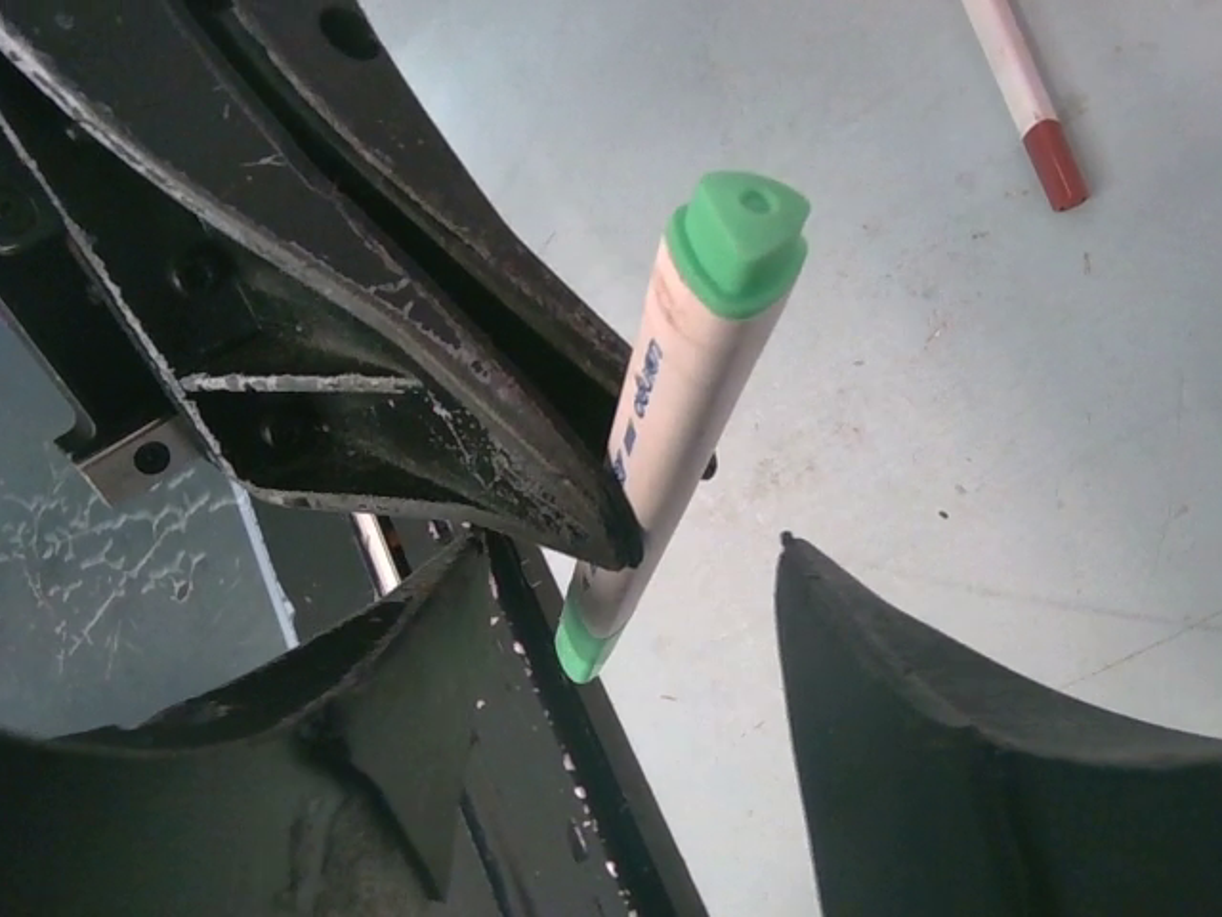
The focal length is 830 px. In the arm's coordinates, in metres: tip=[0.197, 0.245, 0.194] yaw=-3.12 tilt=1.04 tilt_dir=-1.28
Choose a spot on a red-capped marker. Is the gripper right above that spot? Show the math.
Red-capped marker: at (995, 46)
Where the gripper would land: (632, 552)
Offset right in the picture ≈ 0.065 m
Offset up in the picture ≈ 0.179 m
Picture right, in the arm's axes = (cos(yaw), sin(yaw)) = (cos(-3.12), sin(-3.12)) = (-1.000, -0.022)
Picture up, in the arm's axes = (-sin(yaw), cos(yaw)) = (0.022, -1.000)
Move = offset right * picture right + offset up * picture up = 0.065 * (-1.000, -0.022) + 0.179 * (0.022, -1.000) = (-0.061, -0.180) m
Goal = tip + move = (0.197, 0.245) + (-0.061, -0.180) = (0.136, 0.065) m
Distance to move = sqrt((-0.061)^2 + (-0.180)^2) = 0.190 m
Lined up (within 0.02 m)? 0.190 >= 0.02, so no
